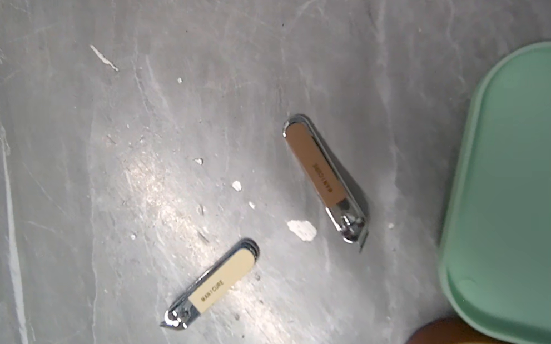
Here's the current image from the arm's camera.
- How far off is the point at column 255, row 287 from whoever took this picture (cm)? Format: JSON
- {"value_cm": 18.6}
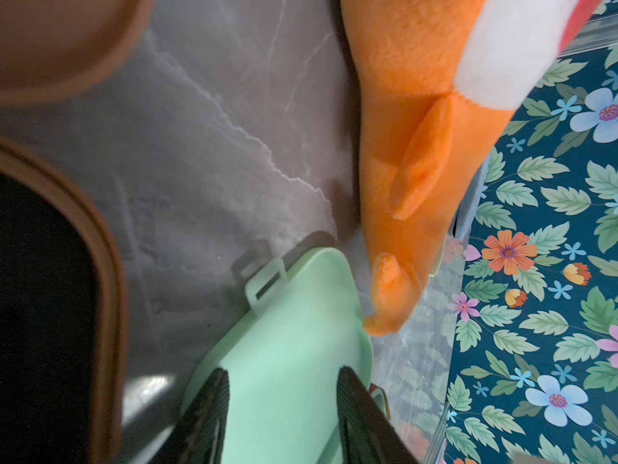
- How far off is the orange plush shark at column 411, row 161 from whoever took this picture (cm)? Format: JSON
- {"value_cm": 11.5}
